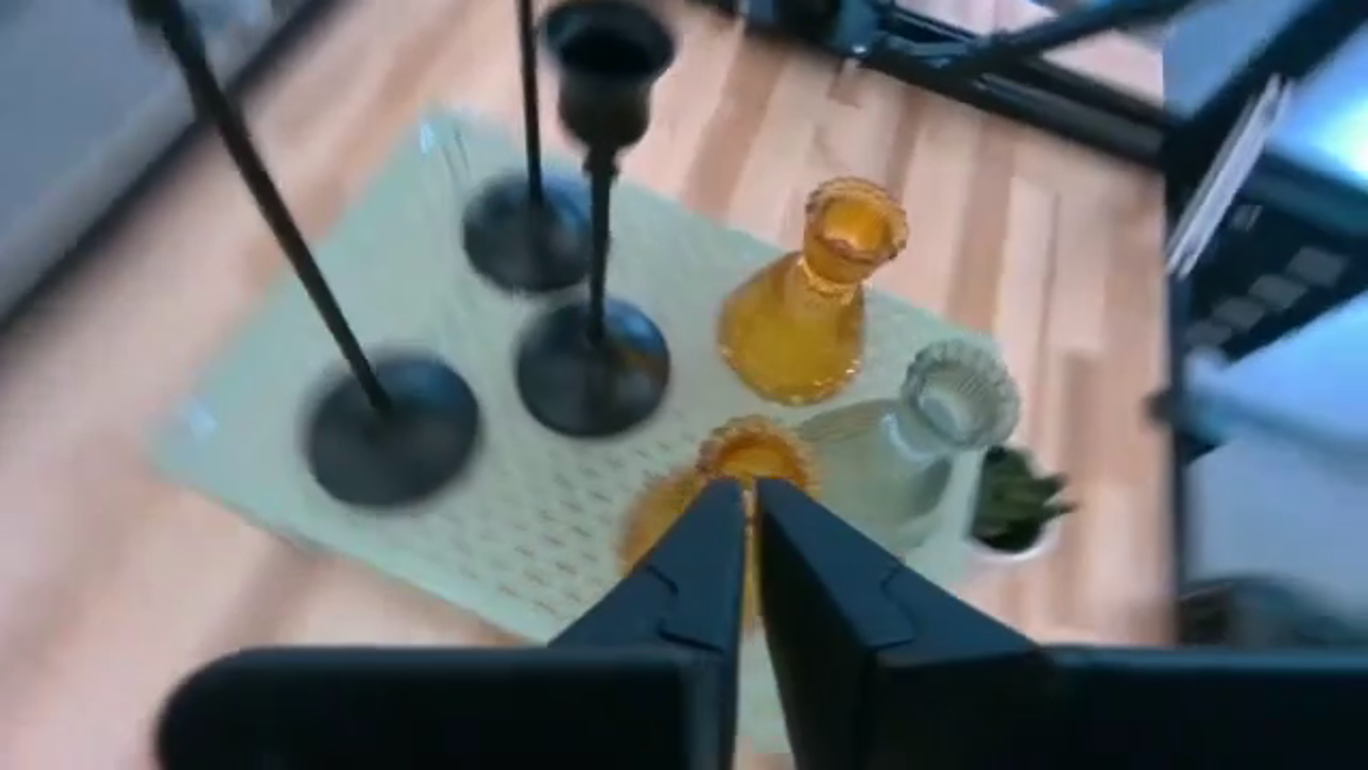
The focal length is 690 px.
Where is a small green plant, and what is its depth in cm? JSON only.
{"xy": [1018, 493], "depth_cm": 38.2}
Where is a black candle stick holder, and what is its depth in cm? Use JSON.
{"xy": [392, 424], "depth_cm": 27.0}
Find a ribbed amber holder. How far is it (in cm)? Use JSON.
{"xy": [791, 324], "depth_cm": 30.4}
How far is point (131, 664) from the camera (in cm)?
35.6
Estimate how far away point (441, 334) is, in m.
0.31
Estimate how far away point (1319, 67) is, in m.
0.54
